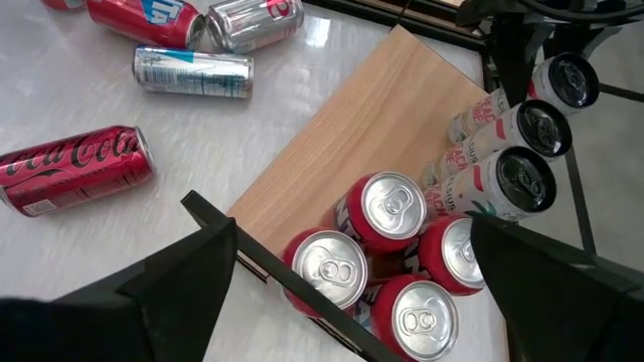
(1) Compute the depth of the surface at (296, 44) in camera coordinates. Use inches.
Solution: 19.1 inches
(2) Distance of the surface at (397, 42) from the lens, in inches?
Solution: 18.7 inches
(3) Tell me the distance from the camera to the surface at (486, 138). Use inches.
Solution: 11.9 inches
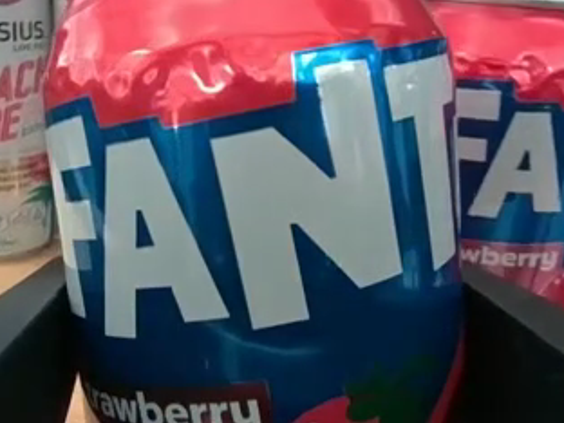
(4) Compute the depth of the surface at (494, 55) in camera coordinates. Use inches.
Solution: 5.4 inches
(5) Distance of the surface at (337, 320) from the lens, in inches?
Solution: 3.0 inches
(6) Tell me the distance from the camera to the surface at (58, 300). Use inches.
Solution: 3.4 inches
